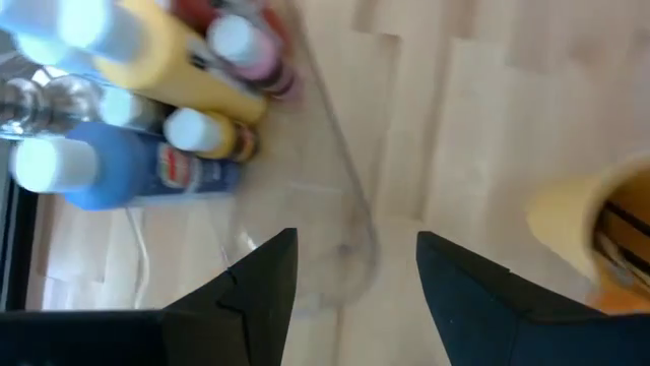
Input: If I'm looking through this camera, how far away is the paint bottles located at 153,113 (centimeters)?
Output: It's 23.0 centimeters away.
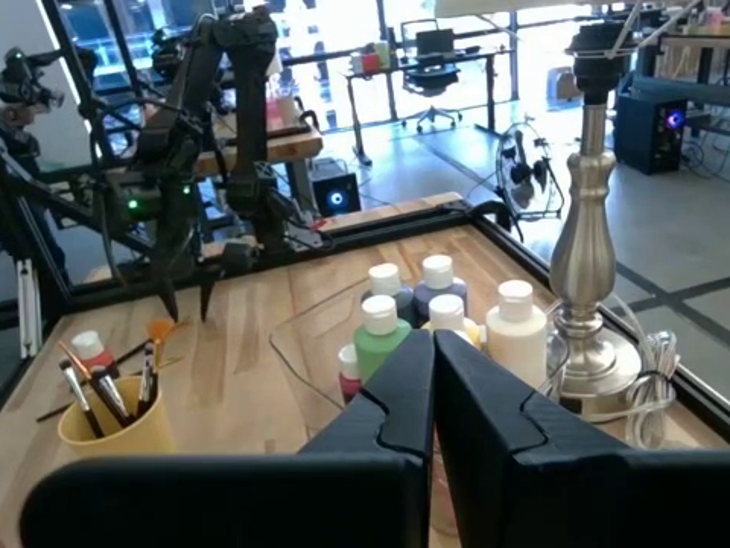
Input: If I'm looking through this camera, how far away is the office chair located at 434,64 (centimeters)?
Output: It's 375.5 centimeters away.
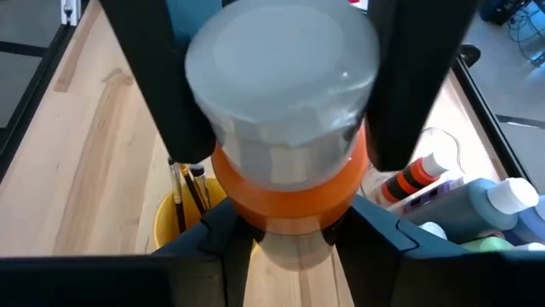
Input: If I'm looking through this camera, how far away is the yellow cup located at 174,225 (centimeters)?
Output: It's 22.9 centimeters away.
